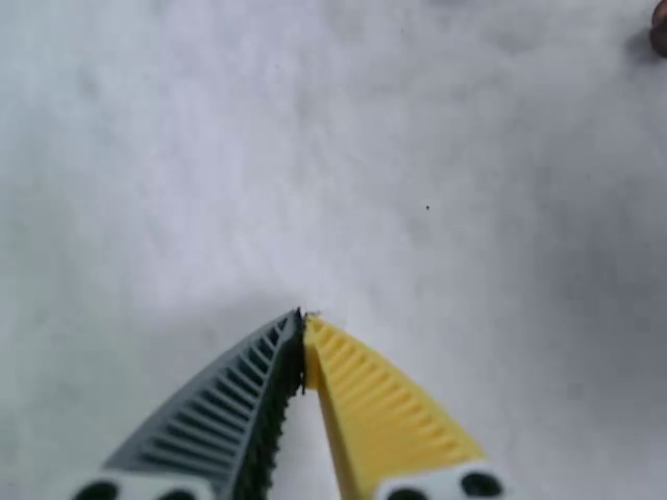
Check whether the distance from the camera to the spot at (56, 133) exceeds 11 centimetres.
Yes
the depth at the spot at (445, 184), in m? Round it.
Roughly 0.14 metres.
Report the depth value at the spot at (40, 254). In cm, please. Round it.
It's 15 centimetres away.
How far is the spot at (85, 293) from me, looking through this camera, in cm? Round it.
I'd estimate 15 centimetres.
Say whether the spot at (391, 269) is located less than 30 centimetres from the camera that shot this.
Yes
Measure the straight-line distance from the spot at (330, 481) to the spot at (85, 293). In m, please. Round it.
Around 0.09 metres, point to point.
